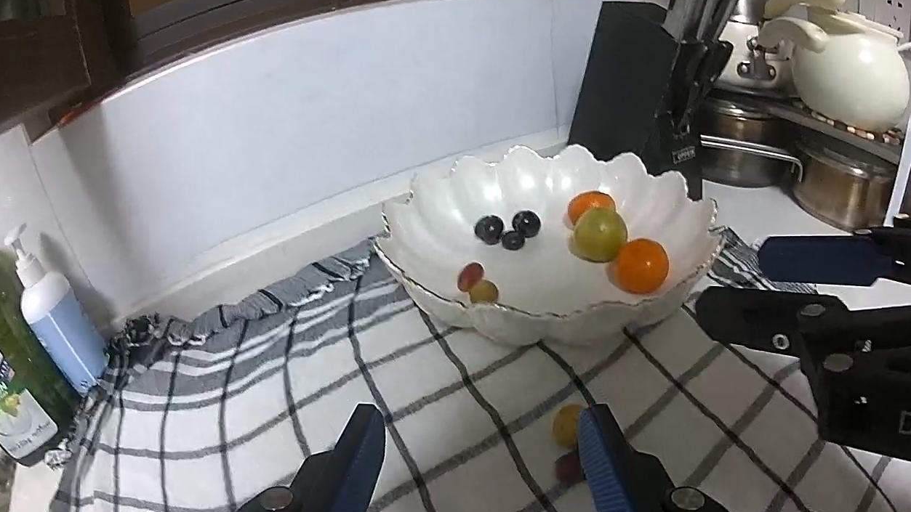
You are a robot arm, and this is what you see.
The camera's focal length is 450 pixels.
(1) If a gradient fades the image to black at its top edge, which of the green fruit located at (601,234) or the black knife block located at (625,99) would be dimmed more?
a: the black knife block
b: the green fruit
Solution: a
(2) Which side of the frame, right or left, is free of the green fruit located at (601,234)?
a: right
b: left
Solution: b
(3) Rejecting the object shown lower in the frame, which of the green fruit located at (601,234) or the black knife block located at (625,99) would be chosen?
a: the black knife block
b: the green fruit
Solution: a
